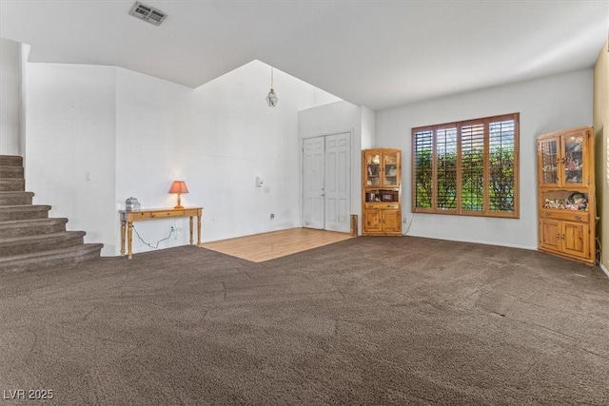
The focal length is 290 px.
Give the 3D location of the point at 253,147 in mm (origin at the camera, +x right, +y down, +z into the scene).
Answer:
(-1180, -1279, 6773)

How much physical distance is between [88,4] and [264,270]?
11.7ft

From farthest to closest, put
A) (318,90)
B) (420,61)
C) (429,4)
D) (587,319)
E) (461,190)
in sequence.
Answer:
(318,90) > (461,190) > (420,61) > (429,4) > (587,319)

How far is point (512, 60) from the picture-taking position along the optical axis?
4359 mm

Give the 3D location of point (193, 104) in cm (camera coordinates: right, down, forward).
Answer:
(-214, -191, 564)

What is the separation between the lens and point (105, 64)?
4617 millimetres

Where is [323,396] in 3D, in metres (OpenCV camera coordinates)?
(0.10, 1.02, 1.53)

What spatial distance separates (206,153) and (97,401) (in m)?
4.88

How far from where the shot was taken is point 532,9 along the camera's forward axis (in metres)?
3.12

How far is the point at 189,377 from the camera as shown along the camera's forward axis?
5.57ft

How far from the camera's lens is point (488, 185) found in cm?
559

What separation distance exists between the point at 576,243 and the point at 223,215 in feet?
19.6

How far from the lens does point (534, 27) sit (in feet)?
11.3

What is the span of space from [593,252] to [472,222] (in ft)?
6.29

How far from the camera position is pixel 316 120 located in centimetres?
764

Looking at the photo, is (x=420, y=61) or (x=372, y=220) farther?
(x=372, y=220)

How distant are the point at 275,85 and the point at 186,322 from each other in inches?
249

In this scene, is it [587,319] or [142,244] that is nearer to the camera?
[587,319]

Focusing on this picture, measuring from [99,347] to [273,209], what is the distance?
5391 millimetres

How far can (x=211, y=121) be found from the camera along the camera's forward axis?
19.5 feet

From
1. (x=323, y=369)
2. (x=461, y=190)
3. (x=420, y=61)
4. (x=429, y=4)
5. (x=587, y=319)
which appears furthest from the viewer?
(x=461, y=190)

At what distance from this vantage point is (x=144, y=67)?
15.4 ft
